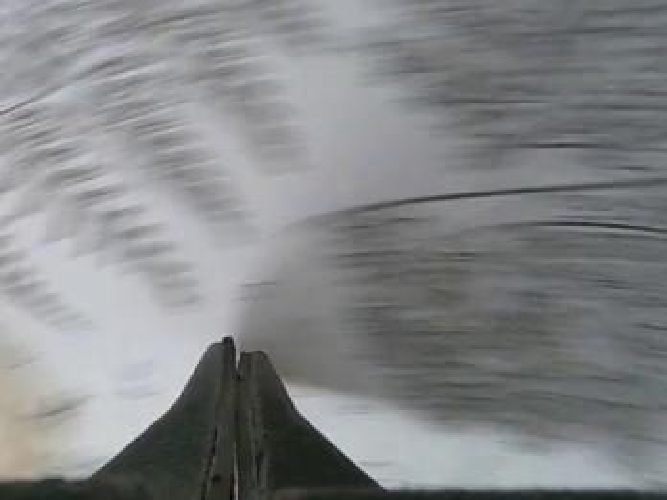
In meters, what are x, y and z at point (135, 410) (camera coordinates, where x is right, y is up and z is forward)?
(-0.045, -0.036, 0.165)

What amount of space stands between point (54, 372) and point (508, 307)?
0.103 metres

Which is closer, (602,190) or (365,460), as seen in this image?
(602,190)

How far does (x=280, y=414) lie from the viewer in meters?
0.106

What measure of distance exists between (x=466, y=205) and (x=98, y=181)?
73mm

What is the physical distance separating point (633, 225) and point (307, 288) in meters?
0.056

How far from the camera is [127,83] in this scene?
14.1cm

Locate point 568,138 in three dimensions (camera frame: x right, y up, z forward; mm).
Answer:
(36, 17, 122)

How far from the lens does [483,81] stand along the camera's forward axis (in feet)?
0.405

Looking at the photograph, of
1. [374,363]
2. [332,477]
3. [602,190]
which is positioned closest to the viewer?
[332,477]

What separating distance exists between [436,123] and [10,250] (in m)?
0.098

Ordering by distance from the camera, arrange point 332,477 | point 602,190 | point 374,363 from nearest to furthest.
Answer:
point 332,477, point 602,190, point 374,363

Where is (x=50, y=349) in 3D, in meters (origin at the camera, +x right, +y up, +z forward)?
(-0.065, -0.023, 0.168)

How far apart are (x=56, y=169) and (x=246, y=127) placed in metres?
0.044

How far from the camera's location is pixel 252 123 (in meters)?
0.137

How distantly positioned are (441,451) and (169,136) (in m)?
0.079

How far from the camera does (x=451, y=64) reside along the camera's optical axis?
0.124m

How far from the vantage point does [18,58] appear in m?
0.147

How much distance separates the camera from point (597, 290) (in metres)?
0.128

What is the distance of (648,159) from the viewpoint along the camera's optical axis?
12.0 centimetres

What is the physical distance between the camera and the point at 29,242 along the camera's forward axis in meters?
0.160

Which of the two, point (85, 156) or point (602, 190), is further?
point (85, 156)

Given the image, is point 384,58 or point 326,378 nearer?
point 384,58
